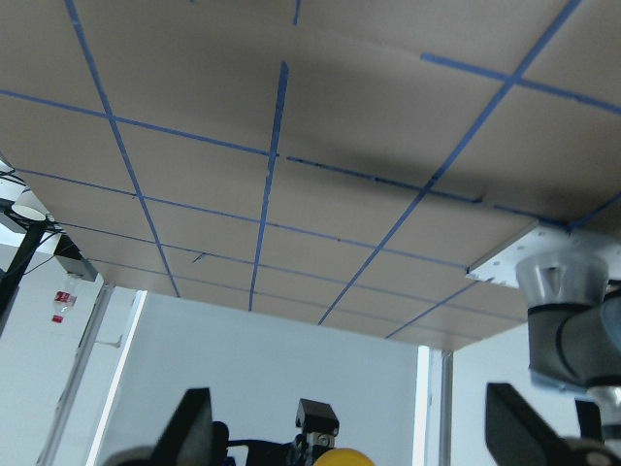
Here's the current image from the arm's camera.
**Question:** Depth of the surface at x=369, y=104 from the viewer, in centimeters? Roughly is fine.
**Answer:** 55 centimeters

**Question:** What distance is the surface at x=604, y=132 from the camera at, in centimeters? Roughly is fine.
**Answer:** 53 centimeters

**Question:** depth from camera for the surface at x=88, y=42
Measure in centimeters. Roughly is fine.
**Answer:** 53 centimeters

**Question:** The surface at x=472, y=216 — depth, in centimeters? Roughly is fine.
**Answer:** 75 centimeters

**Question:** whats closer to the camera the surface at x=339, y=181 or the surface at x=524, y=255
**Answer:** the surface at x=339, y=181

